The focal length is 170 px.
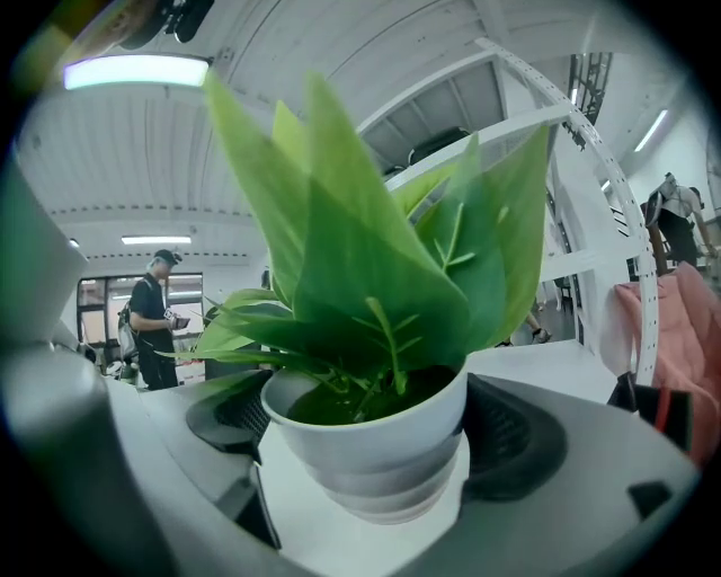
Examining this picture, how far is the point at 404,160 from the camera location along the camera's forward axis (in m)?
0.943

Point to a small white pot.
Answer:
[367,445]
